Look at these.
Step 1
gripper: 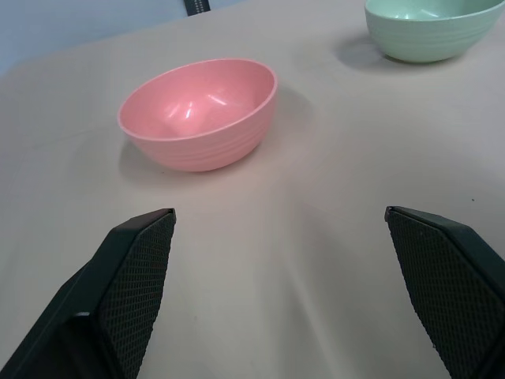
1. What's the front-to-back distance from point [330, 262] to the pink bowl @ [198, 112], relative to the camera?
Roughly 13.7 cm farther from the camera.
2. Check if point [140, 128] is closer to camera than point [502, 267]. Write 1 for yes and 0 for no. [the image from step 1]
0
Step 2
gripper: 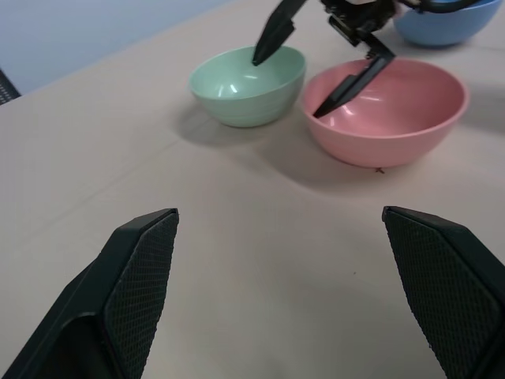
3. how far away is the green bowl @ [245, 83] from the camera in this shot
Approximately 39.0 cm.
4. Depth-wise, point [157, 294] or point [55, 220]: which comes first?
point [157, 294]
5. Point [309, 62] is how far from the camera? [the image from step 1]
The depth is 38.5 cm.
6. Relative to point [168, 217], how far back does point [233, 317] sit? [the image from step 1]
The gap is 7.2 cm.
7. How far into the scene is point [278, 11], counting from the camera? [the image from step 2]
Roughly 26.5 cm.
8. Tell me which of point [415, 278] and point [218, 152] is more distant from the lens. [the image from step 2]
Farther: point [218, 152]
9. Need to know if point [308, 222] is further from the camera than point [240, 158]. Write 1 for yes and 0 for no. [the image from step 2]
0
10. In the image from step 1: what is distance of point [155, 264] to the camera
The depth is 8.2 cm.
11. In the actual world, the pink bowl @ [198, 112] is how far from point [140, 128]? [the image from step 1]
Looks like 6.8 cm.
